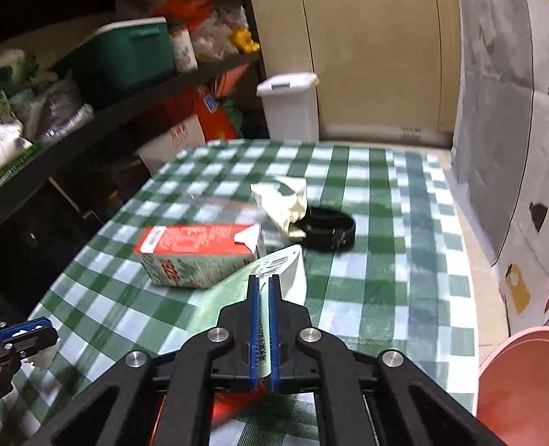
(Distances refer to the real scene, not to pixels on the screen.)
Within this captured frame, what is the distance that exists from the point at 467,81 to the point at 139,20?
38.92 inches

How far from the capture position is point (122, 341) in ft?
0.65

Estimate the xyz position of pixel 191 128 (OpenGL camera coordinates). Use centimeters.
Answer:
(-22.5, 25.9, -66.8)

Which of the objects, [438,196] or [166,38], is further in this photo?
[166,38]

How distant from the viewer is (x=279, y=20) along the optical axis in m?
0.83

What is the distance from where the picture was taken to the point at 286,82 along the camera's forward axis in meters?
0.82

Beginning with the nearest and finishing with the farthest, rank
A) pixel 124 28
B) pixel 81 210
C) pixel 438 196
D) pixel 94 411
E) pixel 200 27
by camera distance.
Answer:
pixel 94 411 < pixel 438 196 < pixel 124 28 < pixel 81 210 < pixel 200 27

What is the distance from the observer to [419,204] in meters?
0.29

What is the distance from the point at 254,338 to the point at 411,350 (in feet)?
0.48

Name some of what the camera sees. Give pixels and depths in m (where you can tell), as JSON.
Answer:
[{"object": "pink basin", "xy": [539, 403]}, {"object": "crumpled cream wrapper", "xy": [281, 200], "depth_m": 0.259}, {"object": "white lidded bin", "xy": [290, 105], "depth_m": 0.851}]

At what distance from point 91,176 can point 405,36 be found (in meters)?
1.14

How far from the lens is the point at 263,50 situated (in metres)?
0.93

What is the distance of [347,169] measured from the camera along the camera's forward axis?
0.37m

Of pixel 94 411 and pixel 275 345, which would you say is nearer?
pixel 94 411

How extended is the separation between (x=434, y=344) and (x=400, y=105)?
1069 millimetres

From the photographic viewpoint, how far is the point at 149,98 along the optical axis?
0.44 metres

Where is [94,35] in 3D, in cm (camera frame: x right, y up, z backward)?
(-33.7, 35.7, -31.7)

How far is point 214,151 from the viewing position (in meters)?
0.49
